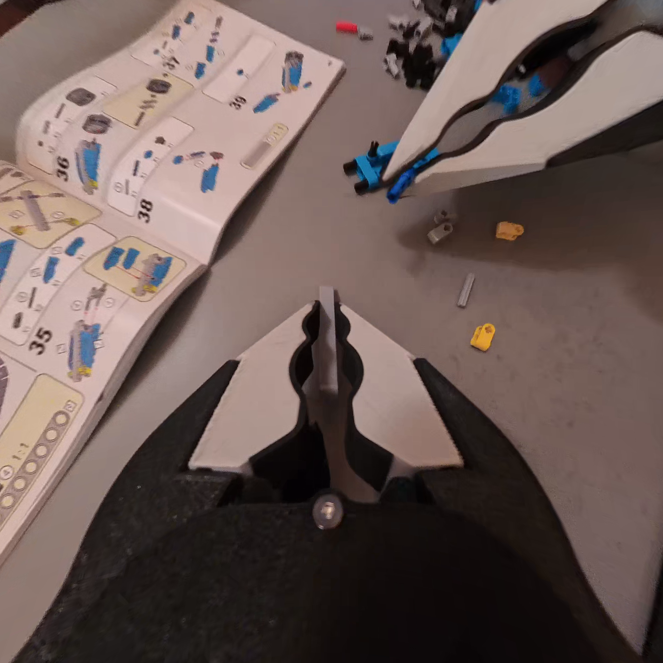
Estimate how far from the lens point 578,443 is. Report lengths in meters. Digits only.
0.161

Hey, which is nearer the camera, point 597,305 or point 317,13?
point 597,305

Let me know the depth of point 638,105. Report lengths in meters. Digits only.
0.100

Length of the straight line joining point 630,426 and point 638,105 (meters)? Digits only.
0.167

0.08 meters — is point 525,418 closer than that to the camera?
No.

